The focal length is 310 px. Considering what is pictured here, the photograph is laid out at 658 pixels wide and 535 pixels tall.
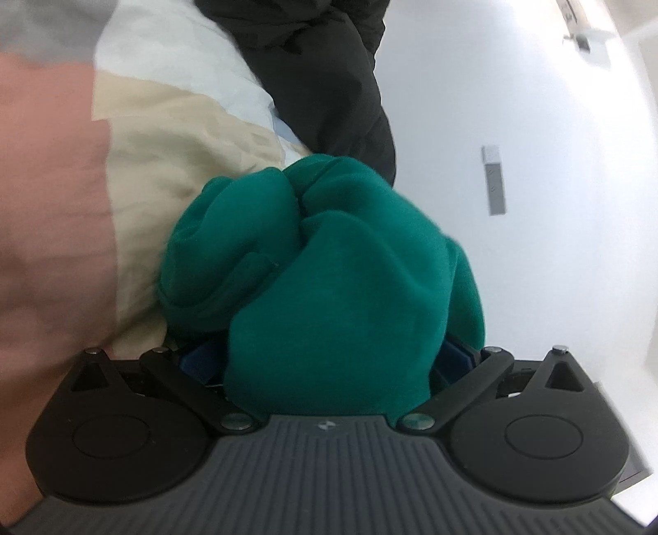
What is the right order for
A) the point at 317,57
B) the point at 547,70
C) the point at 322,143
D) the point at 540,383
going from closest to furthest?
the point at 540,383 < the point at 317,57 < the point at 322,143 < the point at 547,70

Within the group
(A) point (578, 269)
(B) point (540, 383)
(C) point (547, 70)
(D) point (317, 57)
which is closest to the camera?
(B) point (540, 383)

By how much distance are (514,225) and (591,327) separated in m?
1.031

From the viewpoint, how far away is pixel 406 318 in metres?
0.090

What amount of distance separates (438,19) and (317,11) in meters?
1.590

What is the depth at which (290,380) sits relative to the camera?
0.092 meters

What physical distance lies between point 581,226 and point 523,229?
42.8cm

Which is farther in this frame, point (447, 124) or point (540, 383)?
point (447, 124)

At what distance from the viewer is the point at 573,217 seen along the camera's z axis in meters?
1.383

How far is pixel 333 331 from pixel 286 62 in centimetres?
26.3

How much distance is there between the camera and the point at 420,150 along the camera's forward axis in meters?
1.502

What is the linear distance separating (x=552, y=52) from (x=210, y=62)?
191.9 centimetres

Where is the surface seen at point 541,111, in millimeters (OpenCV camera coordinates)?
(1153, -840, 1223)

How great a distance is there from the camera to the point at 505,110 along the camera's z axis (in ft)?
4.242

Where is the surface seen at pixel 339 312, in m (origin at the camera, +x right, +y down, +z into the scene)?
(0.003, 0.014, 0.093)

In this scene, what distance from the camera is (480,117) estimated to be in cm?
135.1

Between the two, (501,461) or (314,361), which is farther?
(314,361)

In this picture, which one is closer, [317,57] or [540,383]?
[540,383]

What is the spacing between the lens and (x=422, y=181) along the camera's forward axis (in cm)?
155.7

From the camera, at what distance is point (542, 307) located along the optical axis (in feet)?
5.277

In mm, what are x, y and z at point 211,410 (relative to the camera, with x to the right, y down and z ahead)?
(-29, 35, 66)

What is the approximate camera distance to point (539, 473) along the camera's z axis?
3.9cm

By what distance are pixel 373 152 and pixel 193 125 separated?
32.8cm
